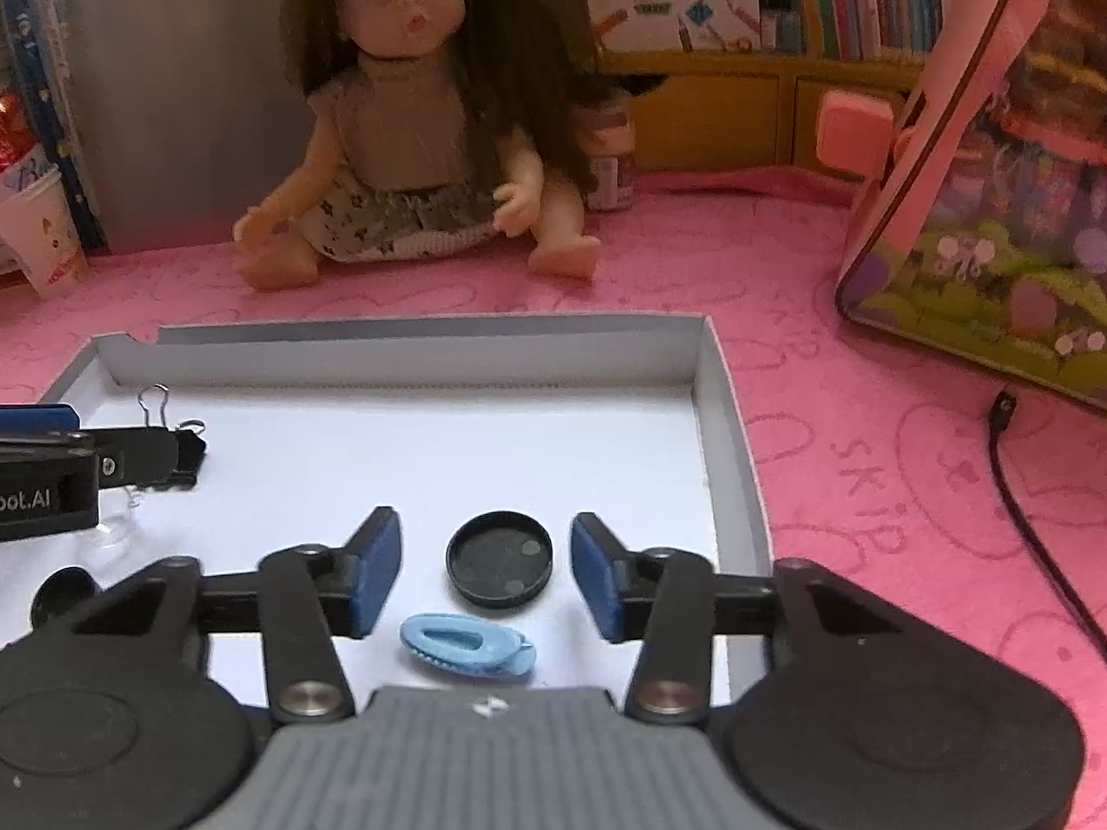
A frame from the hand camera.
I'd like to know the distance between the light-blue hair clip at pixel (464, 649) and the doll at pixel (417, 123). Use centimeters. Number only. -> 27.6
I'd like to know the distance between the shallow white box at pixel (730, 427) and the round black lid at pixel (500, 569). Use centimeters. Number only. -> 8.6
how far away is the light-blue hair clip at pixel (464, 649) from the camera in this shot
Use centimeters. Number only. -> 15.8
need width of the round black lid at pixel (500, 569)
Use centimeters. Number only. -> 3.4
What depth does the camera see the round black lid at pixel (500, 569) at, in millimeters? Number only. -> 183
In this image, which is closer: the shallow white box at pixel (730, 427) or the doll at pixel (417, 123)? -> shallow white box
